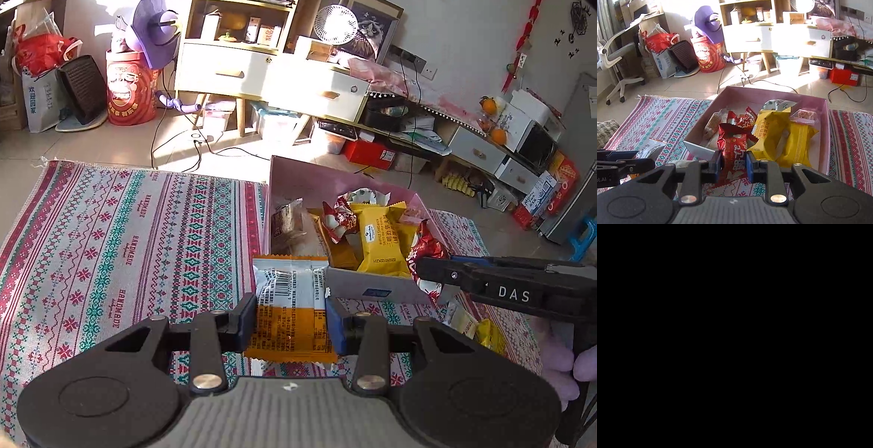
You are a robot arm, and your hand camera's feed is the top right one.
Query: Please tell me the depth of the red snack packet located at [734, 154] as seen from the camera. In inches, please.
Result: 4.9
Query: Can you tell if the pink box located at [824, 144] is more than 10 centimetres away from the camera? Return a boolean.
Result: true
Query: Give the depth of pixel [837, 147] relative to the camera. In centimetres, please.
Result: 24.7
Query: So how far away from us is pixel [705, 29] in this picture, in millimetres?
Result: 1047
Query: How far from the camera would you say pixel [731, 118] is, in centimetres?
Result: 28.5
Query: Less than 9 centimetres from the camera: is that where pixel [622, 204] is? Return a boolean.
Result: true
